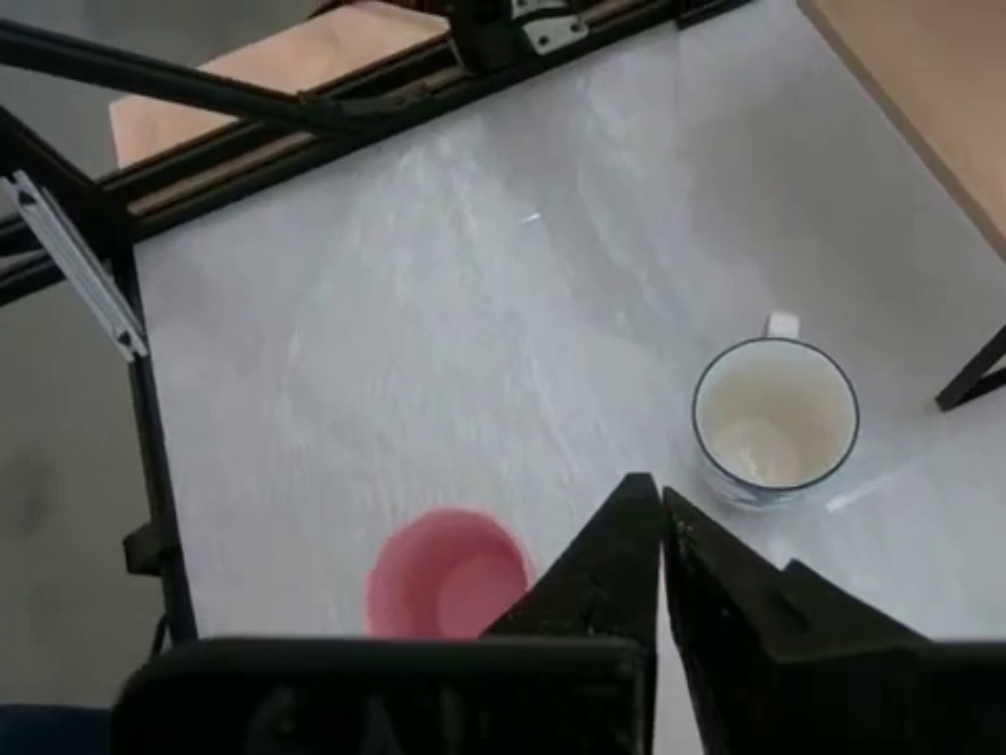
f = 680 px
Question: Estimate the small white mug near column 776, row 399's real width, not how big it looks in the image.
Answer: 8.9 cm

